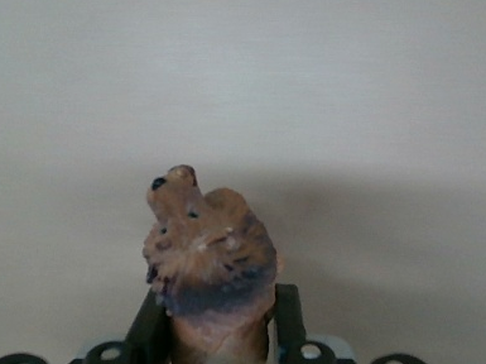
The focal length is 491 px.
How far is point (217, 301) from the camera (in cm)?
12.2
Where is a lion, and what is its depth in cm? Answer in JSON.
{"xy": [210, 263], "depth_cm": 11.8}
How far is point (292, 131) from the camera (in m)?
0.234
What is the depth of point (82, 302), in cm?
24.2
